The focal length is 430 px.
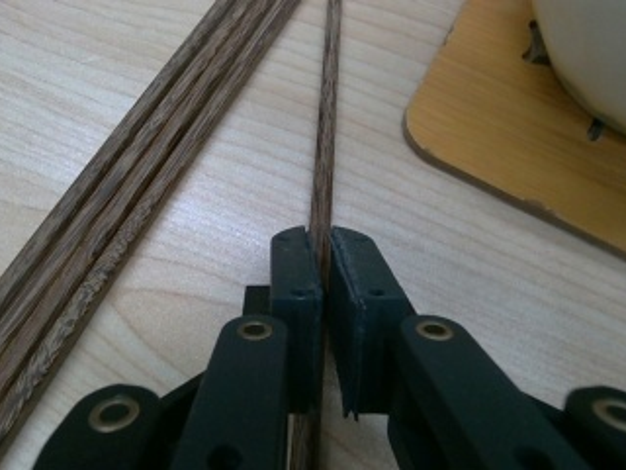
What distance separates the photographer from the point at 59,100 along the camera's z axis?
0.125 meters

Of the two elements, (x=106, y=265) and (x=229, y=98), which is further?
(x=229, y=98)

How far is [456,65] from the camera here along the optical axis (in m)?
0.138

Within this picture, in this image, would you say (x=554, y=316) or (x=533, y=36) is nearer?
(x=554, y=316)

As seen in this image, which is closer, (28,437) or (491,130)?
(28,437)

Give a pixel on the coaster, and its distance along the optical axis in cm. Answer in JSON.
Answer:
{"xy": [515, 159], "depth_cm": 12.9}

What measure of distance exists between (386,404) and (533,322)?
0.197ft

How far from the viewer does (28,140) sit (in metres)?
0.121

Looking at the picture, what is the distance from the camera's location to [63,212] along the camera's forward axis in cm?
11.1

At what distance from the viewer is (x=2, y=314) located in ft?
0.336

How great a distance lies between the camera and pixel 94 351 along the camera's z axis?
0.346 ft

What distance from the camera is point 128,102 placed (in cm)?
12.7

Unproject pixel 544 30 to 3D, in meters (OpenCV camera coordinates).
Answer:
(0.063, -0.056, 0.120)

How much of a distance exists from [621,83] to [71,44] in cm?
15.6

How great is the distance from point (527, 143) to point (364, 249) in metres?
0.073

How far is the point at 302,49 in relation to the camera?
138 mm

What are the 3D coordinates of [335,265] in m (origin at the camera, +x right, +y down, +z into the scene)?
(0.004, 0.006, 0.089)

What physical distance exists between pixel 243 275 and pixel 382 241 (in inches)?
1.57
